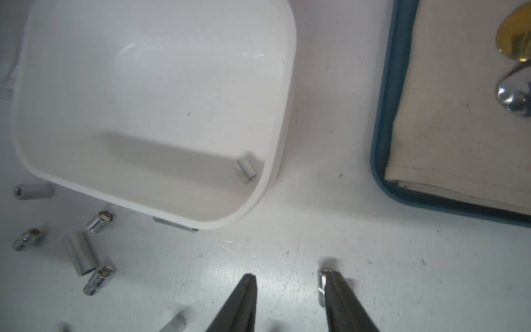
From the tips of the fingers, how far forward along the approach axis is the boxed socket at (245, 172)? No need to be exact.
approximately 96 millimetres
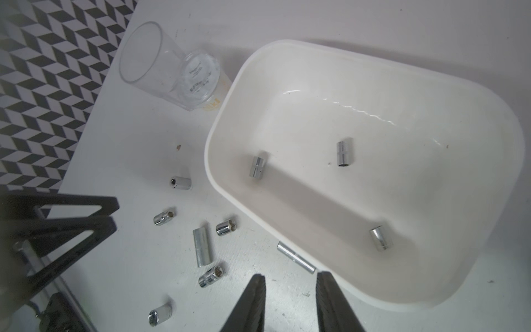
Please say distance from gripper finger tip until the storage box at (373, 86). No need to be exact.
approximately 172 millimetres
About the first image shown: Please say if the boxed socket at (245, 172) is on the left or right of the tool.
left
